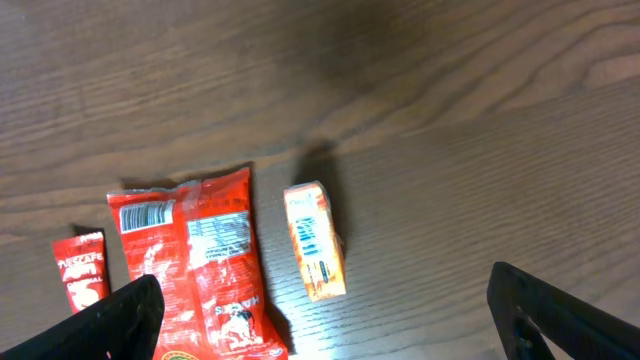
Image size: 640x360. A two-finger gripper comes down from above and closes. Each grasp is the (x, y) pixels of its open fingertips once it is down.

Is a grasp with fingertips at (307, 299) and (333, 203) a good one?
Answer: No

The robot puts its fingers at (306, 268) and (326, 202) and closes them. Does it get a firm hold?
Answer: No

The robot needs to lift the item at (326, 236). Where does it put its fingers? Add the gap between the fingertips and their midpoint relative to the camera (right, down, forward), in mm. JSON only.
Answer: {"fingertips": [[282, 242], [350, 228]], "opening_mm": 50, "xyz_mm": [-1, 41, 236]}

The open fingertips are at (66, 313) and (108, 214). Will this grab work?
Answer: No

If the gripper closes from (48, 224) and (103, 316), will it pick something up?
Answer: Yes

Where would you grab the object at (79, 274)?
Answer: [[63, 215], [111, 313]]

